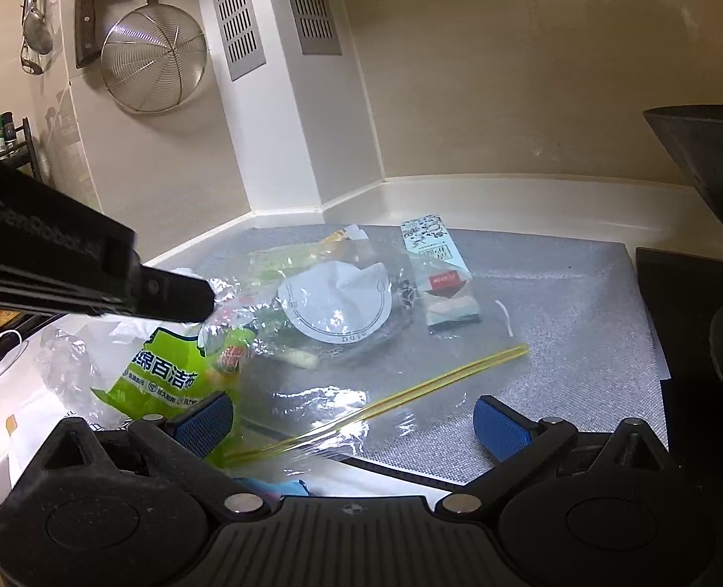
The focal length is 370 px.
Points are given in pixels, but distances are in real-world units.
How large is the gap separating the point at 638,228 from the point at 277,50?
49.9 cm

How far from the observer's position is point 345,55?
1.538 ft

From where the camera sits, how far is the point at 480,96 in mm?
420

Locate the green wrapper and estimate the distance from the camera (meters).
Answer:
(169, 369), 0.203 meters

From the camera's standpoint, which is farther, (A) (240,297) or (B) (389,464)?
(A) (240,297)

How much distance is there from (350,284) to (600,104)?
38.4cm

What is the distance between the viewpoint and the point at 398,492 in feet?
0.479

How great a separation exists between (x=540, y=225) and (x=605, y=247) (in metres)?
0.142

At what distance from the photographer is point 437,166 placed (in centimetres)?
51.0

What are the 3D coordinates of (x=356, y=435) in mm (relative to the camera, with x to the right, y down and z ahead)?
(-3, 75, 185)

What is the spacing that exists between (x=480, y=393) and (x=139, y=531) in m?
0.182

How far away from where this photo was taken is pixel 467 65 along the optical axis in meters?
0.407

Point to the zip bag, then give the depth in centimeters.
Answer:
[382,399], 20.6 centimeters

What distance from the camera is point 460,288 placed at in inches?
10.11

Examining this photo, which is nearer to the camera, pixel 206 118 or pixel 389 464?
pixel 389 464

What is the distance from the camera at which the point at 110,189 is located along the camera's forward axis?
1.234 feet

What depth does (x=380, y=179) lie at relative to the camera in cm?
56.6

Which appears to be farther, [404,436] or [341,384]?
[341,384]

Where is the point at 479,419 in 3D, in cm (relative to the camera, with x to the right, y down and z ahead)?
(4.4, 4.7, 12.7)
